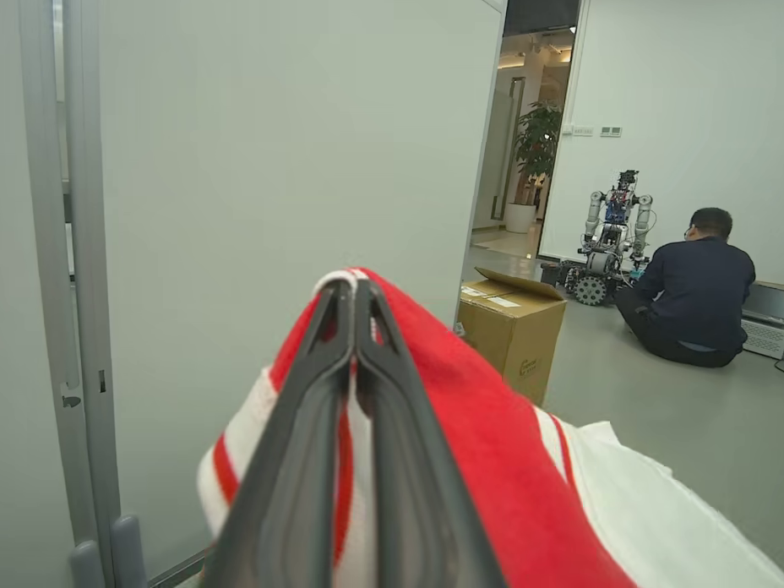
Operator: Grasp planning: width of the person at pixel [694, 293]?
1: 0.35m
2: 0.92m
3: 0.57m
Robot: 3
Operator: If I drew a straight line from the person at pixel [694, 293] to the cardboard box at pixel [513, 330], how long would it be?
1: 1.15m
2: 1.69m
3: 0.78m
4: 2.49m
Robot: 1
